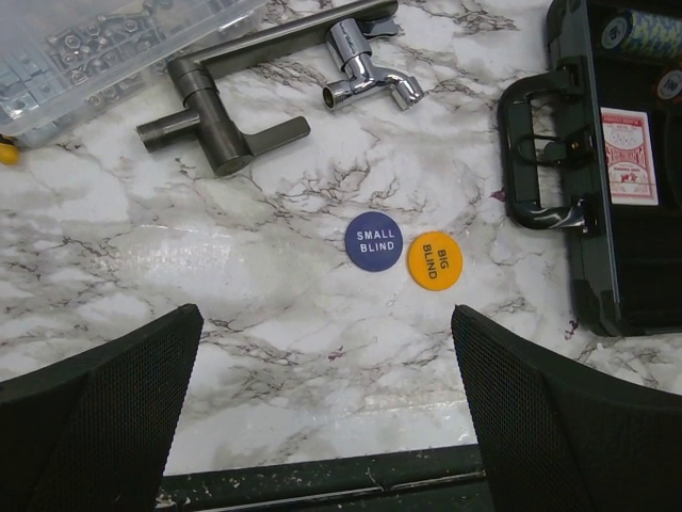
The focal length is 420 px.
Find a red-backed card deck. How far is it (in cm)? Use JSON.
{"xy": [626, 127], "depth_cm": 38.4}
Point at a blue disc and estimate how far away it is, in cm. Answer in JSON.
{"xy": [373, 234], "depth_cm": 33.2}
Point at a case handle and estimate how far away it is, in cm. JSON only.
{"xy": [524, 208], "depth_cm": 35.4}
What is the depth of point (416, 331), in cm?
33.5
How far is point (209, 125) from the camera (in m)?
0.288
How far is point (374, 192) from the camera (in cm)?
34.1
